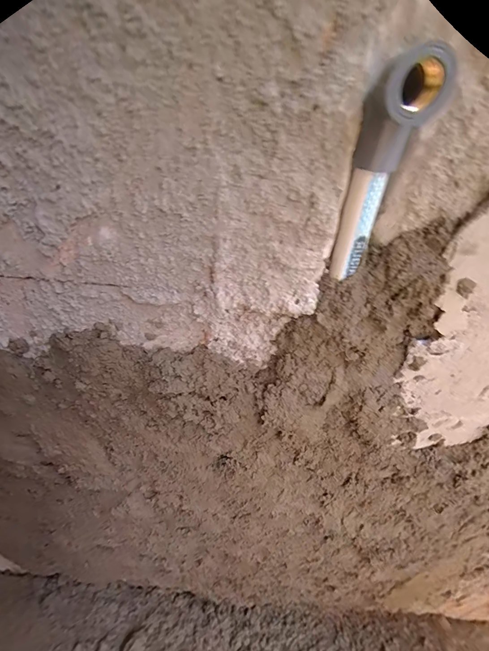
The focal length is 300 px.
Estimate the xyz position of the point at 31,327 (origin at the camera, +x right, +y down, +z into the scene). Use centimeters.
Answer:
(-20.8, 0.2, 29.5)

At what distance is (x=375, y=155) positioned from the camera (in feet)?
0.635

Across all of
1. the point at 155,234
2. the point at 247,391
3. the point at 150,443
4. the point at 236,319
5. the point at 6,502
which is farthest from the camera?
the point at 6,502

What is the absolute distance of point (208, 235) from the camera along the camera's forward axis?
0.737 ft

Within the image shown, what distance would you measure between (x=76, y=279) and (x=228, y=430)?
0.220 meters

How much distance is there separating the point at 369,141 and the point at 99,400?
335mm

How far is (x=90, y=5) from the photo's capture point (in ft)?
0.513

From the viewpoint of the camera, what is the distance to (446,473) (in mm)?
349

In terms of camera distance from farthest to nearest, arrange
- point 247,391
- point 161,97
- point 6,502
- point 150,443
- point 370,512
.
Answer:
point 6,502, point 370,512, point 150,443, point 247,391, point 161,97

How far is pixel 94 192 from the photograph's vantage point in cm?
21.3

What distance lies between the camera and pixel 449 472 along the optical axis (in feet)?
1.145

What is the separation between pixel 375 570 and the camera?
53.0 cm

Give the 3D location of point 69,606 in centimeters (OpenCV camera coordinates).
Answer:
(-41.4, 66.4, 71.3)

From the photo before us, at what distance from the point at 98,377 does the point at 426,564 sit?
1.978 ft

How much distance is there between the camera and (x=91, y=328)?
29.0 centimetres

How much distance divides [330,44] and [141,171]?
132mm

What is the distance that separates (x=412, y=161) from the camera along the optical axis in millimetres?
195

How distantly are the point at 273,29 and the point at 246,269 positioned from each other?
0.140 metres

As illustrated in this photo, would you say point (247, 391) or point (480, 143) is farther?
point (247, 391)

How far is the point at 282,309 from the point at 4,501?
0.549m

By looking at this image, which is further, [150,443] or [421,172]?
[150,443]

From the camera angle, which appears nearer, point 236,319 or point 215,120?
point 215,120

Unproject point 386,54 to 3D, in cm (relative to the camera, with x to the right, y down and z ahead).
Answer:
(8.0, -15.2, 16.9)
